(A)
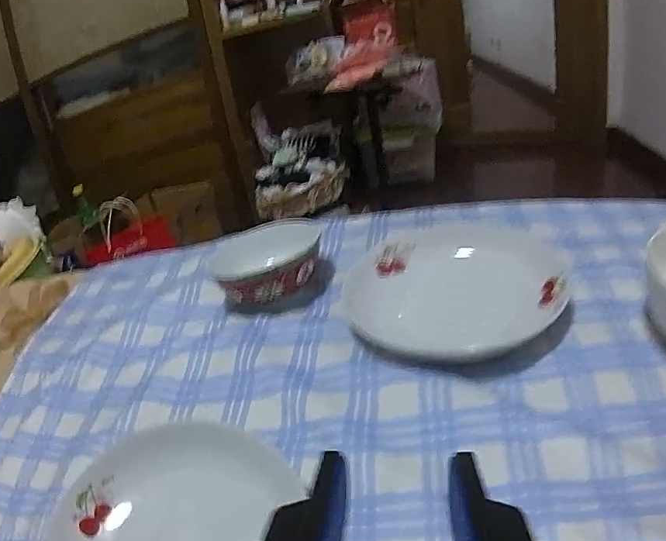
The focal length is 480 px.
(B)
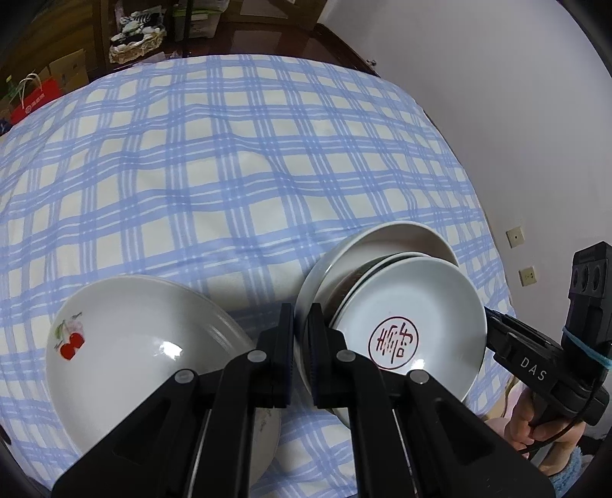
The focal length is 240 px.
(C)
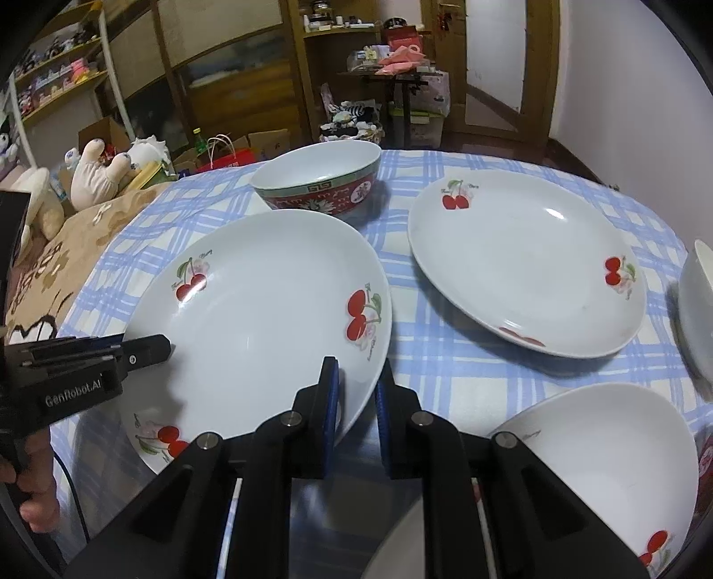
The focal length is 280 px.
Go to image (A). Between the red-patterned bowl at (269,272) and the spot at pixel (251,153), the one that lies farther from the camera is the spot at pixel (251,153).
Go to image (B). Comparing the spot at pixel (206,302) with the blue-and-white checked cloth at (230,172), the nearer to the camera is the spot at pixel (206,302).
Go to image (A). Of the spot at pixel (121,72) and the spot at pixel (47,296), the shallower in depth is the spot at pixel (47,296).
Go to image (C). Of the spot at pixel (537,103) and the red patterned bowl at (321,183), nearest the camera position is the red patterned bowl at (321,183).
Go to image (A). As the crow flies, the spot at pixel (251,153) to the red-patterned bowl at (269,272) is 118.9 cm.
